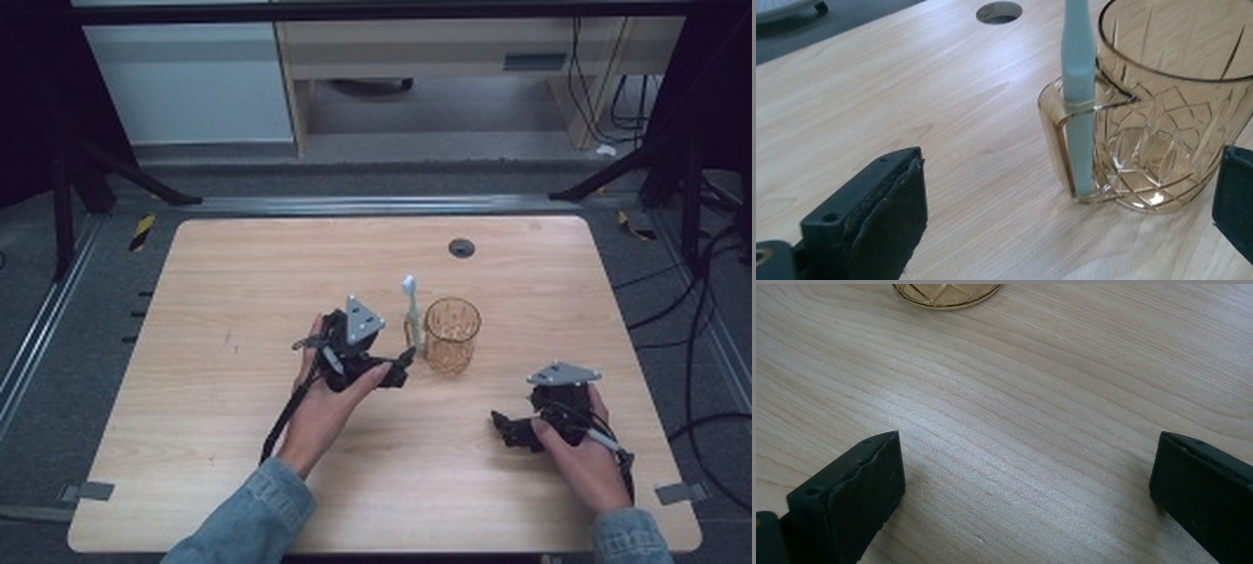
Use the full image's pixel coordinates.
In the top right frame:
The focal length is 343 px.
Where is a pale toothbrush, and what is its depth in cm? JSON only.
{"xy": [1077, 73], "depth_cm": 12.6}
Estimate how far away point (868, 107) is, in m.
0.275
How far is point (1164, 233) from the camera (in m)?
0.188
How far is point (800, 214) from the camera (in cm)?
21.4
